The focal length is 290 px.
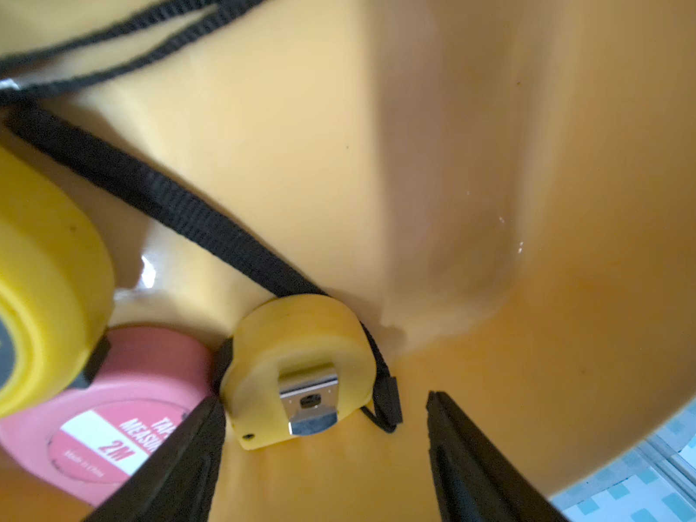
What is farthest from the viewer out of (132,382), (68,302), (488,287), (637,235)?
(488,287)

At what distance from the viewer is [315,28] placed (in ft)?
0.233

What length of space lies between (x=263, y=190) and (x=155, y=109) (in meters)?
0.032

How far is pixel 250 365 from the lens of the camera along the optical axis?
0.291ft

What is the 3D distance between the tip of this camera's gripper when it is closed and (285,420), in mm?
19

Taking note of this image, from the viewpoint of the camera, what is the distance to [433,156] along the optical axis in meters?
0.101

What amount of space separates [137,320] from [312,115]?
8.3 centimetres

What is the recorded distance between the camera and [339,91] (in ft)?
0.263

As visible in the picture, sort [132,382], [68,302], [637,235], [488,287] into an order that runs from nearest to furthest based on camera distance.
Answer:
[68,302] < [132,382] < [637,235] < [488,287]

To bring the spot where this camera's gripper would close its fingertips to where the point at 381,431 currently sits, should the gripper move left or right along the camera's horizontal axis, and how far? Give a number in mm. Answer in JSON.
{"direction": "right", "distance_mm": 21}

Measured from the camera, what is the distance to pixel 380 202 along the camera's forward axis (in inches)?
4.05

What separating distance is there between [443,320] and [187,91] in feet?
0.428

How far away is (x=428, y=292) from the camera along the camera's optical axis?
0.439 feet

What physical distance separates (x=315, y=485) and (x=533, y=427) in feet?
0.270

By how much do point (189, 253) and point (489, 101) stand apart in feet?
0.349

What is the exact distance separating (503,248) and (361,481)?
10.5 cm

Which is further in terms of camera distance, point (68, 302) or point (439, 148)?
point (439, 148)

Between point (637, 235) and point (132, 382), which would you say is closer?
point (132, 382)

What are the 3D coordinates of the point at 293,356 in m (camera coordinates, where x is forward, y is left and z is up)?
(0.091, 0.017, -0.028)

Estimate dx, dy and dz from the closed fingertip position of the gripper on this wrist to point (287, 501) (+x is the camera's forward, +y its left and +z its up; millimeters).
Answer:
(11, 15, -33)

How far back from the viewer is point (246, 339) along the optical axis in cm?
9.4

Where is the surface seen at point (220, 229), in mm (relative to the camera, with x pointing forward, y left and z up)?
(85, 39, 9)

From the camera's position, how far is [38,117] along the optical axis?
2.24 inches

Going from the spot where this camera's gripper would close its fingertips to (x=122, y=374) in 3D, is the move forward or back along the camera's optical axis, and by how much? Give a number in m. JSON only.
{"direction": "back", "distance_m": 0.019}

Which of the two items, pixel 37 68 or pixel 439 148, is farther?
pixel 439 148

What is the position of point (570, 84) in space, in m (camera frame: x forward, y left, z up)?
(0.100, -0.071, 0.053)

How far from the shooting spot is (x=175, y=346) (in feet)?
0.299
